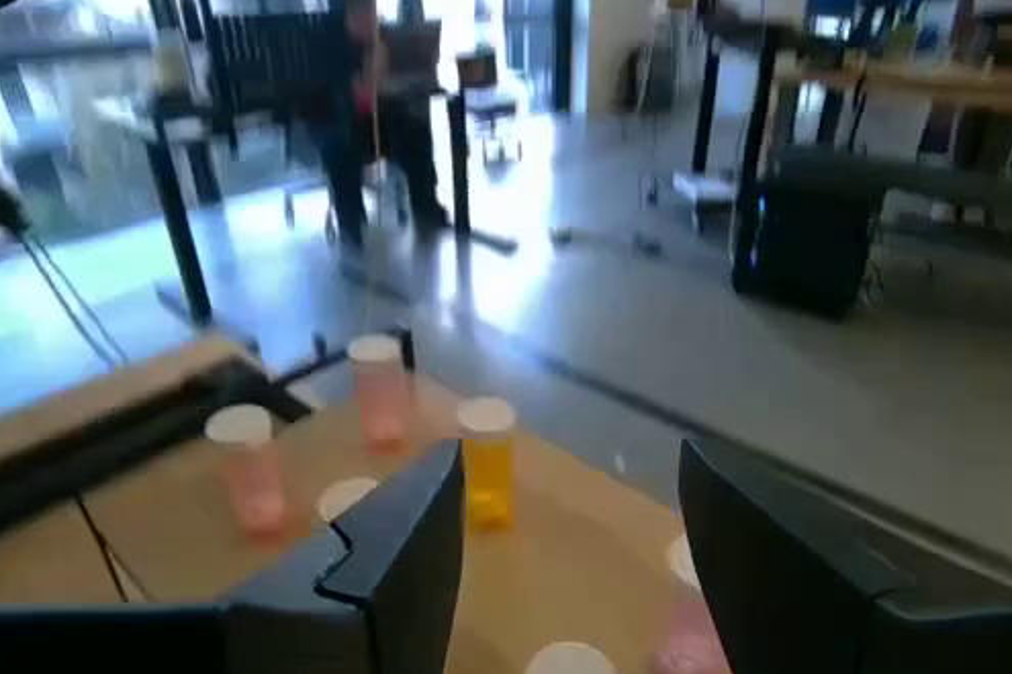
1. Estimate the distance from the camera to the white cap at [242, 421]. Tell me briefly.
Depth: 29.3 cm.
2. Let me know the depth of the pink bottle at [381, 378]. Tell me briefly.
That's 34.7 cm.
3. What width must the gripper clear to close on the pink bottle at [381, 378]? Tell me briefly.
Approximately 2.9 cm.
